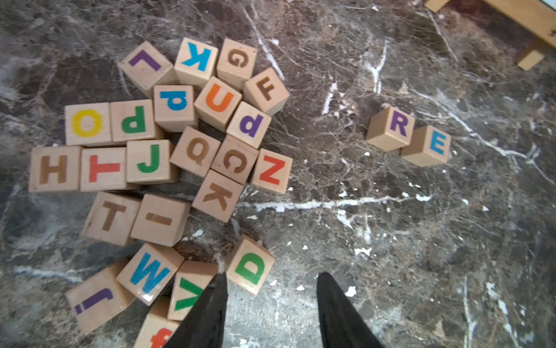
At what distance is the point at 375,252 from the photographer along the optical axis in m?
0.217

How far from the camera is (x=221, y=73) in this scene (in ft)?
0.575

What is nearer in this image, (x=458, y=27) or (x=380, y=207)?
(x=380, y=207)

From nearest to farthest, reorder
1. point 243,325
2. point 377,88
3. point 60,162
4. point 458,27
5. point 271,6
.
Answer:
point 60,162 → point 243,325 → point 271,6 → point 377,88 → point 458,27

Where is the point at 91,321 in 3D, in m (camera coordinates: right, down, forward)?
(-0.122, 0.090, 0.131)

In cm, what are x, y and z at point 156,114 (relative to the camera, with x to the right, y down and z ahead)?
(-9.5, -4.3, 15.3)

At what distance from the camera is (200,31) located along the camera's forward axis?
0.652 feet

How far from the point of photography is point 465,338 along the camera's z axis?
23.0 centimetres

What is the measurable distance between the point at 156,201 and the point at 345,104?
0.204 m

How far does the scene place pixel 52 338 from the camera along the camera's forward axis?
14.7cm

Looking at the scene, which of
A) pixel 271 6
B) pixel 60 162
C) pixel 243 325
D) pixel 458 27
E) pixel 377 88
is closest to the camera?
pixel 60 162

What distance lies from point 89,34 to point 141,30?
4.4 cm

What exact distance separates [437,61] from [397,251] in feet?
0.752

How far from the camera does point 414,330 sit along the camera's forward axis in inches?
8.58

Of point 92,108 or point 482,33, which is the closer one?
point 92,108

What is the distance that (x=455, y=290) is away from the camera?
0.234 metres

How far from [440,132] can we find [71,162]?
322 mm

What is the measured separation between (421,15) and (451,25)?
0.047 metres

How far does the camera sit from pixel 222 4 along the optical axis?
20.7 centimetres

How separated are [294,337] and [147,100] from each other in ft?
0.738

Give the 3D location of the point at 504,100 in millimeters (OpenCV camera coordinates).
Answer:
(302, -92, 286)

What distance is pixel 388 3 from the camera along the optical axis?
26.0 cm

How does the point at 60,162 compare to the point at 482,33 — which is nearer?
the point at 60,162
